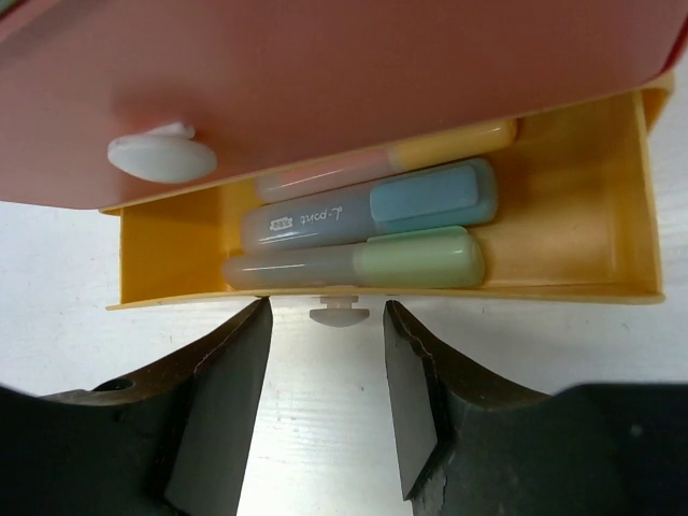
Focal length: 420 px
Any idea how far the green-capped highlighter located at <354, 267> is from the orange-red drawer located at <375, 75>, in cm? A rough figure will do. approximately 10 centimeters
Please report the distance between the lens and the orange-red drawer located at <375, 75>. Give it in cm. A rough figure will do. approximately 7 centimeters
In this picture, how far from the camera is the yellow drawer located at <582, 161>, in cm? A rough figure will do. approximately 14 centimeters
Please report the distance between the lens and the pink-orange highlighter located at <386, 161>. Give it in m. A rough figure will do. approximately 0.15 meters
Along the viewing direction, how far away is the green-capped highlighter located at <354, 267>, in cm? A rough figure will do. approximately 16 centimeters
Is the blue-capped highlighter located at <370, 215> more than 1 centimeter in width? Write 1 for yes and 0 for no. 1
